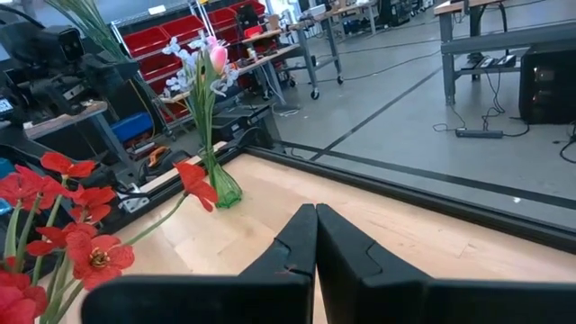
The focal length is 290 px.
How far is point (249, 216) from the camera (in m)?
0.562
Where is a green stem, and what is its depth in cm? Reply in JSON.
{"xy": [22, 241], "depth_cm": 17.5}
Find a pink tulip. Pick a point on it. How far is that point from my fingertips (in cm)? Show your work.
Where the fingertips would meet: at (317, 213), depth ≈ 10.9 cm
Pink tulip: at (219, 53), depth ≈ 49.6 cm
Forward = object depth − fingertip depth = 49.6 − 10.9 = 38.7 cm
Right of the fingertips ≈ -13.0 cm
Down from the fingertips ≈ -20.7 cm
Total distance = √(forward² + right² + down²) = √(38.7² + (-13.0)² + (-20.7)²) = 45.8 cm
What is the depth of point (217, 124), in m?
2.455
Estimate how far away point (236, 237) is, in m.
0.521
